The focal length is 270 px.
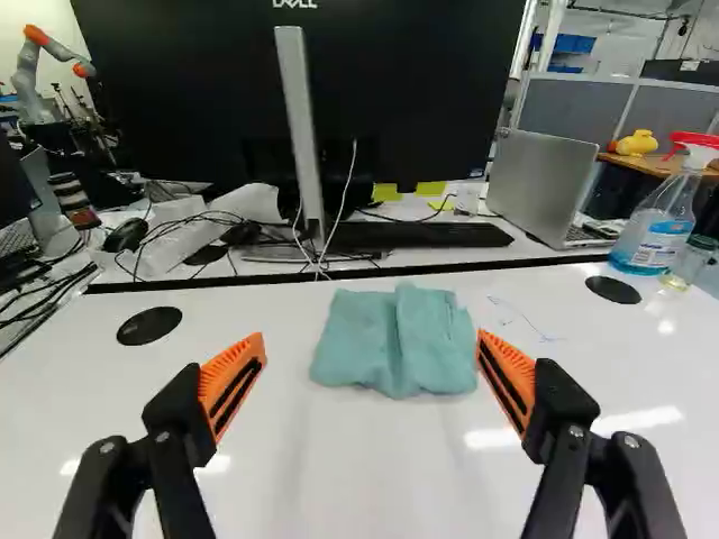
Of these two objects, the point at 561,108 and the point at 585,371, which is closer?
the point at 585,371

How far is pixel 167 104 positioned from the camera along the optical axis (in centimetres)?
41.2

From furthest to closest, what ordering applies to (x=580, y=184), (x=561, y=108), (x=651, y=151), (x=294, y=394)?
(x=651, y=151) → (x=561, y=108) → (x=580, y=184) → (x=294, y=394)

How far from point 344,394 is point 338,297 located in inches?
6.83

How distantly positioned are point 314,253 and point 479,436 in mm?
437

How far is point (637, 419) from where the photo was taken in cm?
30.4

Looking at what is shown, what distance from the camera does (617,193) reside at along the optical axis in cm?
207.6

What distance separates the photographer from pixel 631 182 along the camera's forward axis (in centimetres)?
195.0

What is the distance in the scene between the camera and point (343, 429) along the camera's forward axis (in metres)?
0.288

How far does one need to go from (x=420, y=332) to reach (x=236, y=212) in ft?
1.642

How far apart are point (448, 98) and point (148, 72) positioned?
49.2 centimetres

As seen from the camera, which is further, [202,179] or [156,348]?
[202,179]

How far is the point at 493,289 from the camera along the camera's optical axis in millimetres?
518

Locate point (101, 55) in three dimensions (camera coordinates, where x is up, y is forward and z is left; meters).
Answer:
(0.317, 0.358, 0.378)

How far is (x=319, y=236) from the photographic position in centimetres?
57.8

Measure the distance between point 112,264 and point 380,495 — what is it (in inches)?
22.65

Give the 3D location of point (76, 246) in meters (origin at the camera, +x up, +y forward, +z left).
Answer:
(0.071, 0.558, 0.627)

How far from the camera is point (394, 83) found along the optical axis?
461 millimetres

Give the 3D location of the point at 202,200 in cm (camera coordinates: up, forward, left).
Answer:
(17.6, 59.4, 37.1)

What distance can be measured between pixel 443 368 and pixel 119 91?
24.28 inches

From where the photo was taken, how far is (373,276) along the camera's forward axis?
1.867ft

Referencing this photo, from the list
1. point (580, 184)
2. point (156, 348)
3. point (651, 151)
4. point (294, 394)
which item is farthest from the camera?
point (651, 151)

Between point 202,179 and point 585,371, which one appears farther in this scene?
point 202,179
